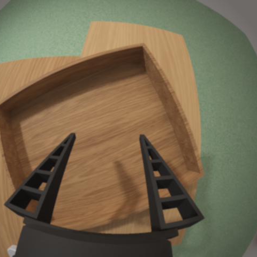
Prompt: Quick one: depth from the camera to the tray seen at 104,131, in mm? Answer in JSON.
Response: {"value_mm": 193}

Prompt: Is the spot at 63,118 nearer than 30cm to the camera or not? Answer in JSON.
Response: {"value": true}

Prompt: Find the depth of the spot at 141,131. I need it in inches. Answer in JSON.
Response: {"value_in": 8.0}

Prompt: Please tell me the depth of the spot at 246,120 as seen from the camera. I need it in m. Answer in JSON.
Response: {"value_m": 1.493}

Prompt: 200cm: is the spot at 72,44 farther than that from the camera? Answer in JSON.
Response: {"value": false}

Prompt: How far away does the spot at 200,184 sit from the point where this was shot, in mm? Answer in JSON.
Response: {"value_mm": 1206}

